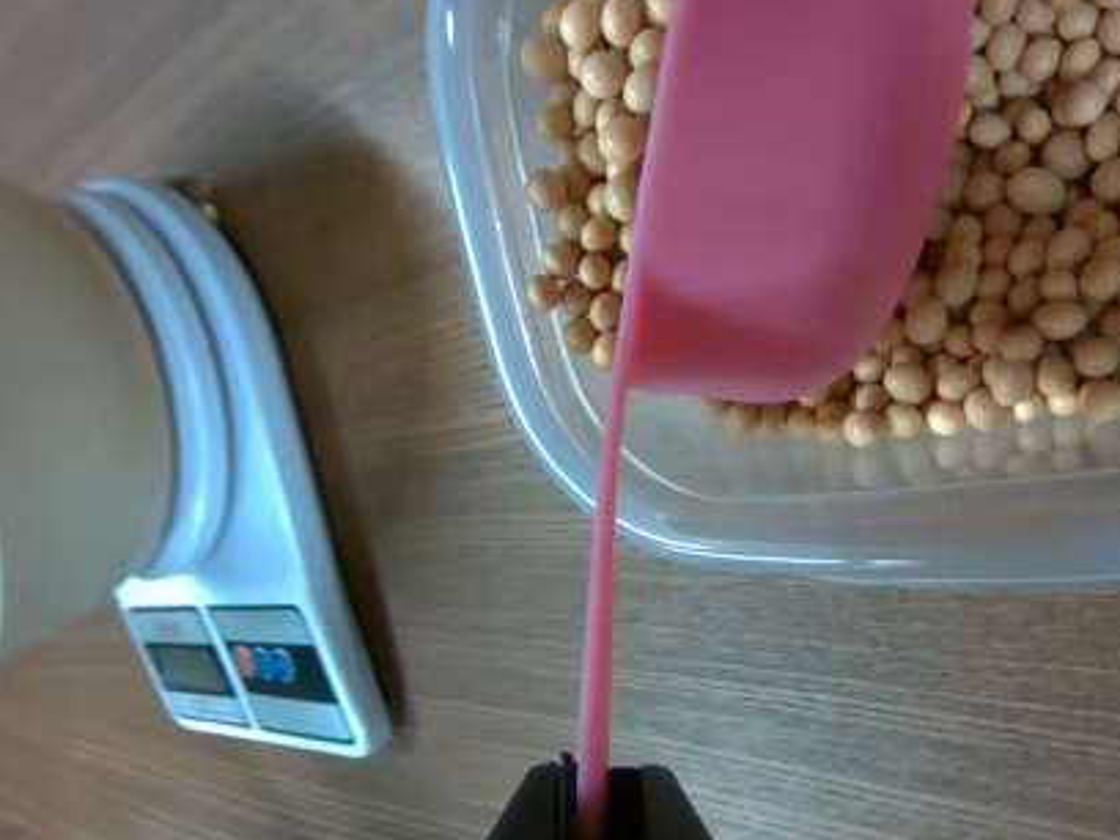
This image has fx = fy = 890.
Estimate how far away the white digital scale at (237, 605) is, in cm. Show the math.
Physical span ~ 21.2 cm
Opposite edges: (111, 182), (277, 743)
Span in the image = sqrt((277 - 111)**2 + (743 - 182)**2) = 585 px
Depth = focal length * physical span / span in the image = 890 * 21.2 / 585 = 32.3 cm
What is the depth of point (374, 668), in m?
0.319
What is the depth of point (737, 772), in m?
0.229
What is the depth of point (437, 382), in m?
0.263
